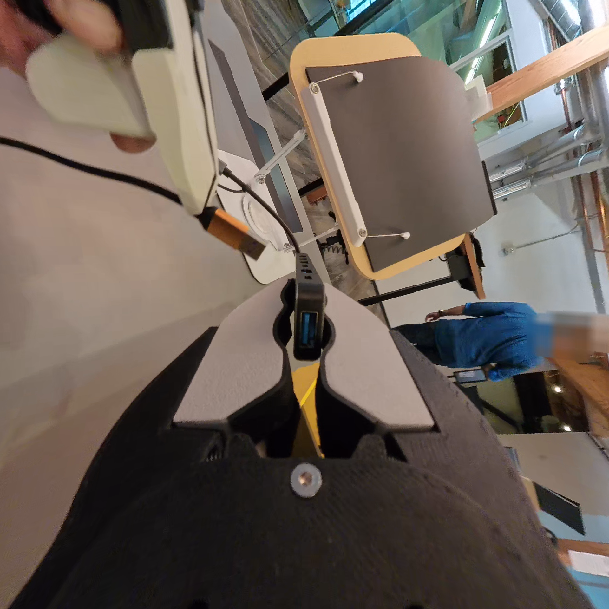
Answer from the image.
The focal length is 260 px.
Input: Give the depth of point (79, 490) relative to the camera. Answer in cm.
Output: 5.1
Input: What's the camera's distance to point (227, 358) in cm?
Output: 8.0
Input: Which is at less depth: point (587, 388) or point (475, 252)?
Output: point (475, 252)
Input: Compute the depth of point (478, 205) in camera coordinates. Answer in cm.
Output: 47.0
